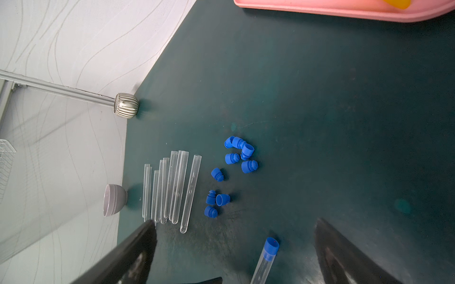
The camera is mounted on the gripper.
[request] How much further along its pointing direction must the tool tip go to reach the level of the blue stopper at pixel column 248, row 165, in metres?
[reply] 0.124
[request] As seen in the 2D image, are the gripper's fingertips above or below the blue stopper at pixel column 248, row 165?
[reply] below
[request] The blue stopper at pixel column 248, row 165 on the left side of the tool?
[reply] no
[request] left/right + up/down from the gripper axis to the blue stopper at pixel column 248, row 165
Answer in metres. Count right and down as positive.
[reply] (0.022, 0.044)
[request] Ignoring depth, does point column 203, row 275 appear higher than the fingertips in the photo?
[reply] no
